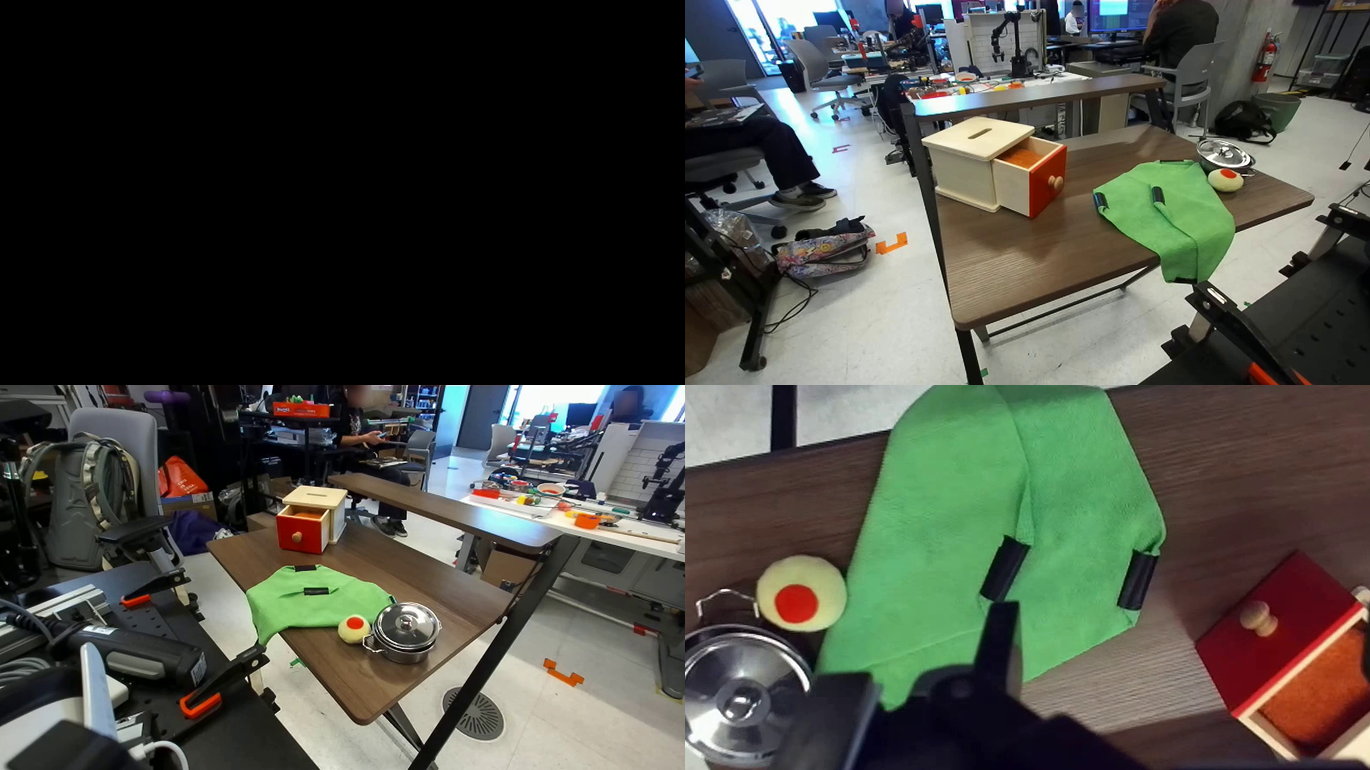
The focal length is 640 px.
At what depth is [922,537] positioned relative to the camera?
45.8 centimetres

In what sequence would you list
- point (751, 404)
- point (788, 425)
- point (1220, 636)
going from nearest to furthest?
point (1220, 636) → point (788, 425) → point (751, 404)

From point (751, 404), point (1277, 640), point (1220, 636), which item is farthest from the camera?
point (751, 404)

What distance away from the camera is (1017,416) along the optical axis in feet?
1.406

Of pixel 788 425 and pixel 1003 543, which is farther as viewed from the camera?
pixel 788 425

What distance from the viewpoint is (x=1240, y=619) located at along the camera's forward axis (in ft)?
1.572

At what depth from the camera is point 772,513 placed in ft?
1.471

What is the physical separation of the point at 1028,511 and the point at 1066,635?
10.7 cm

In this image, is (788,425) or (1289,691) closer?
(1289,691)

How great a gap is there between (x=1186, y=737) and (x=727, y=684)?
0.366 meters

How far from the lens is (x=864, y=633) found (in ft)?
1.592

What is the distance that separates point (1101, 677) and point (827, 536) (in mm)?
238

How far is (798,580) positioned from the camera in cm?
45.3

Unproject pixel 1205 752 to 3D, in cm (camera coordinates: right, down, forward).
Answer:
(16.1, 15.8, 56.9)

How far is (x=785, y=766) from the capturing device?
0.304 ft

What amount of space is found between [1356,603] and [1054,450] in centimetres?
22.4

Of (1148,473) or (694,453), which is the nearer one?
(1148,473)

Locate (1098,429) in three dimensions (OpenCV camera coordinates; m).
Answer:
(0.049, -0.102, 0.434)

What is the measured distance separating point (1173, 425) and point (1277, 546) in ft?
0.425

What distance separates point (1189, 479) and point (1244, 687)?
0.152m

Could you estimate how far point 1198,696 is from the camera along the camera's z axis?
53.9cm

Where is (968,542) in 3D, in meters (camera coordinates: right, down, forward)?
(-0.042, -0.026, 0.462)

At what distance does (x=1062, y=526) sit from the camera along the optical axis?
18.19 inches
